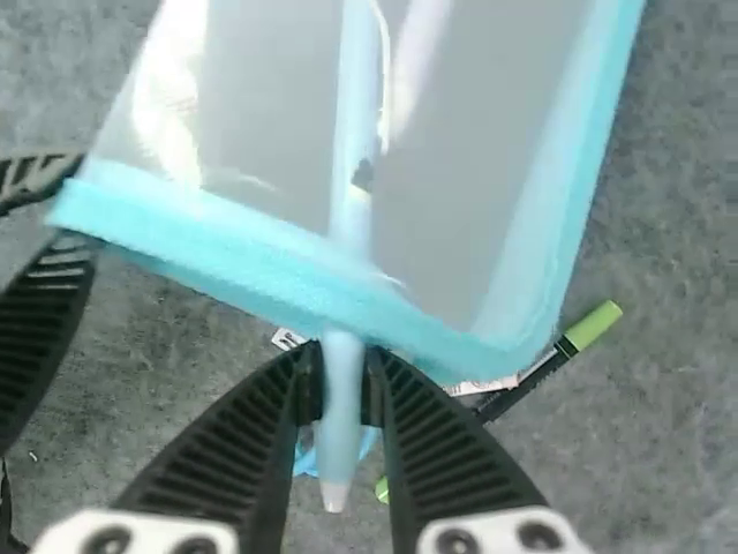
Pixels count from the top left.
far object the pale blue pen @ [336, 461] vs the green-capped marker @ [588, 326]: green-capped marker
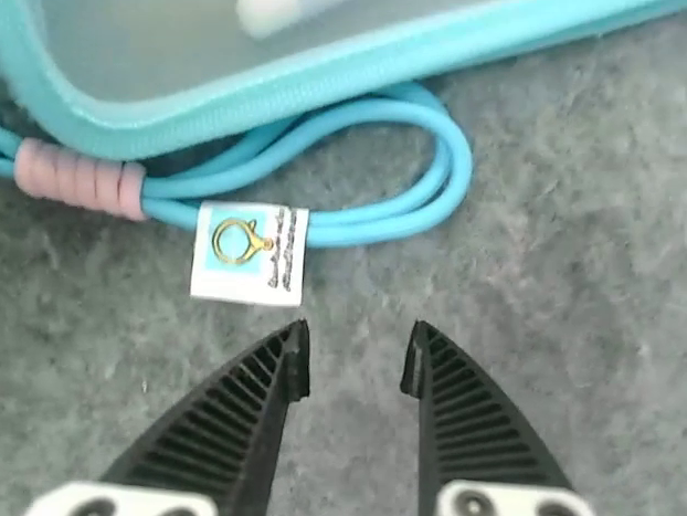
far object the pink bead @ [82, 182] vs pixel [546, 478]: pink bead @ [82, 182]
